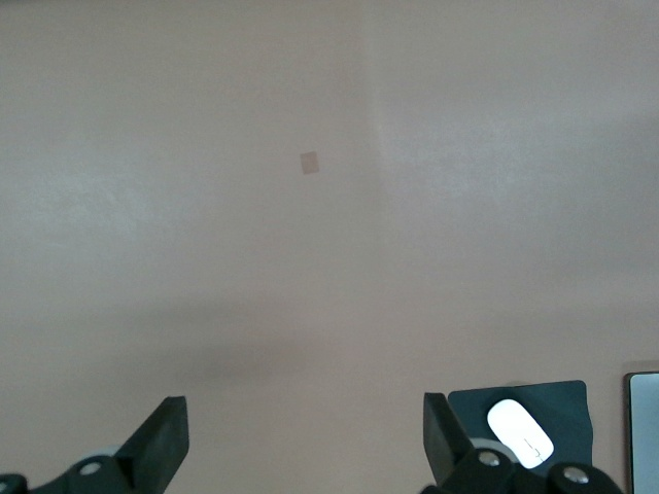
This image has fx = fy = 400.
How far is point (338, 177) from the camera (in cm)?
57.3
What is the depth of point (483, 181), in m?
0.570
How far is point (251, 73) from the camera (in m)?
0.564
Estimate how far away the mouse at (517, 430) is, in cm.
59.7
